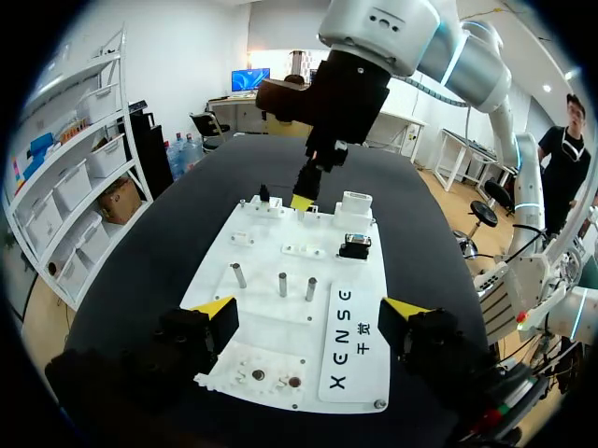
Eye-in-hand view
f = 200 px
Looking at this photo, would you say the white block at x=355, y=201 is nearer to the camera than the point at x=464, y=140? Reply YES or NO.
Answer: YES
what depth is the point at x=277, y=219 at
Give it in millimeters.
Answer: 328 millimeters
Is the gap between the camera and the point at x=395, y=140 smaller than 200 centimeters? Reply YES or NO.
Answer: NO
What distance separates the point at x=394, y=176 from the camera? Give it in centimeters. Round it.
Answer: 52 centimeters
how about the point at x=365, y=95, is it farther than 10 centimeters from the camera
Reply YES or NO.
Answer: YES
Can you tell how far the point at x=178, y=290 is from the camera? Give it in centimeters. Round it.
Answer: 21 centimeters
